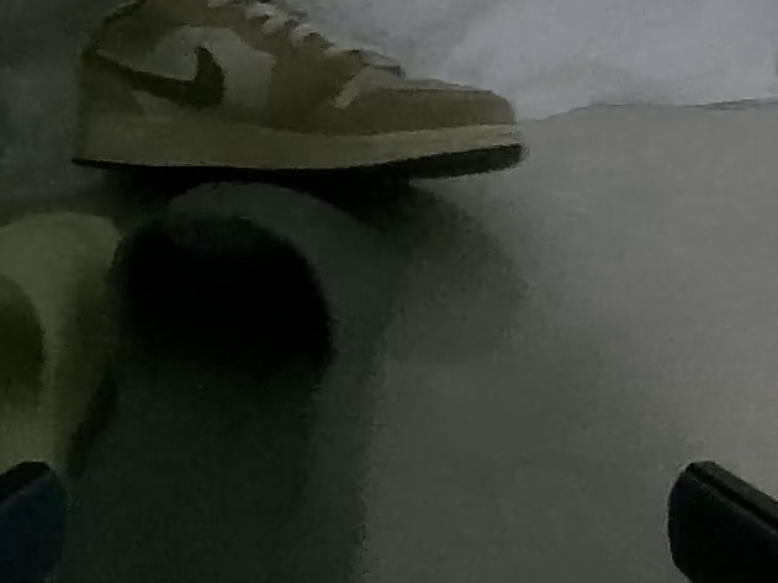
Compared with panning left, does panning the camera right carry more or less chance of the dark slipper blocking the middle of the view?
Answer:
Less
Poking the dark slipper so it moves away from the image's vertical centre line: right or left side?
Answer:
Right
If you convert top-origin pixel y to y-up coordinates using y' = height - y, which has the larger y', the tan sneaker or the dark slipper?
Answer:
The tan sneaker
